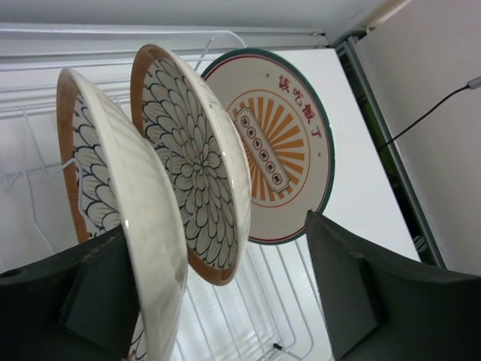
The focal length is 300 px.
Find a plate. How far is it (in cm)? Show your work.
Position in the image: (274, 108)
Endpoints: (250, 49), (304, 232)
Span in the image = √((304 - 250)² + (232 - 49)²) = 191 px
Actual span ≈ 17.7 cm
Distance from the camera = focal length × actual span / span in the image = 300 × 17.7 / 191 = 27.8 cm
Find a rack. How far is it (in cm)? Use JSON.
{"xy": [266, 316], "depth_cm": 39.5}
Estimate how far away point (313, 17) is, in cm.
62.5
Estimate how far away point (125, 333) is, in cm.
10.9
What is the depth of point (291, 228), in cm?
28.5
